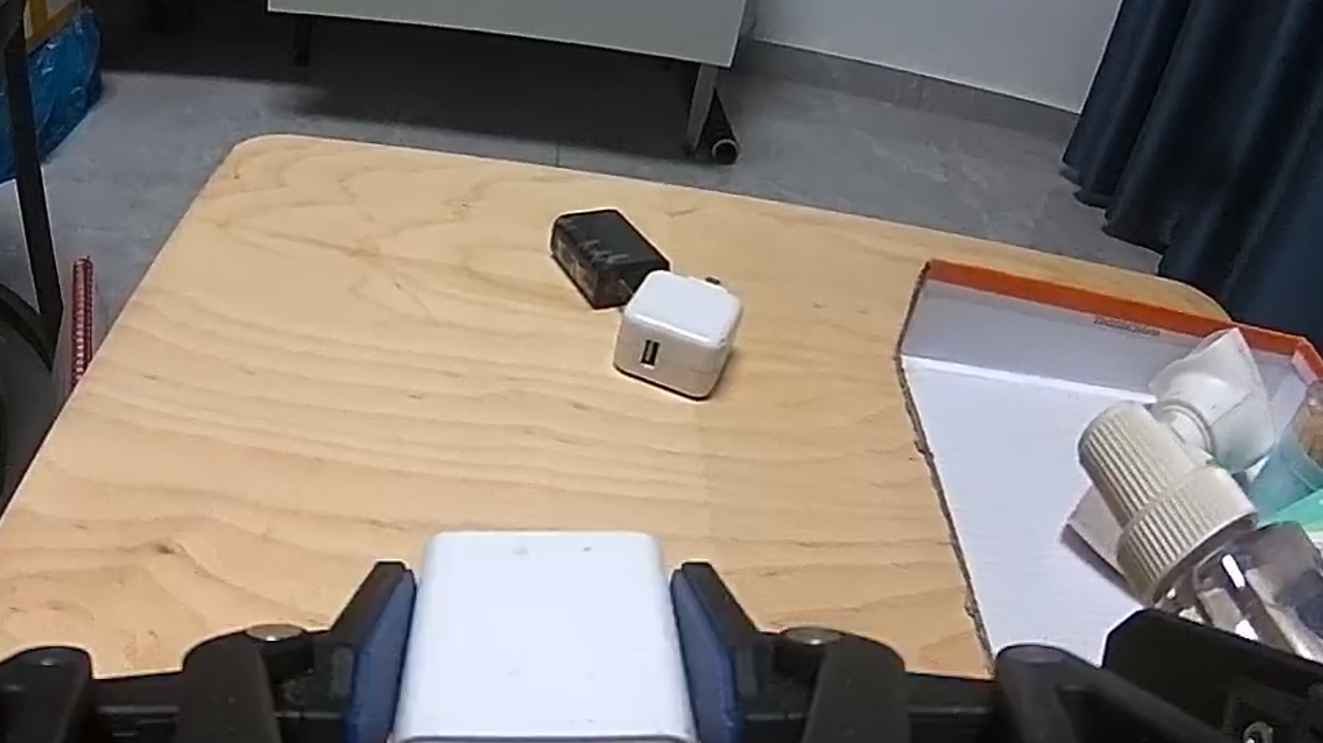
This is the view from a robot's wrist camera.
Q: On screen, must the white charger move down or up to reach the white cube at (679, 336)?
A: Up.
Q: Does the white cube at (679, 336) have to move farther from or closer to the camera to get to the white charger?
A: Closer.
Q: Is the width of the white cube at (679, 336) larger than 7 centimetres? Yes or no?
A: No.
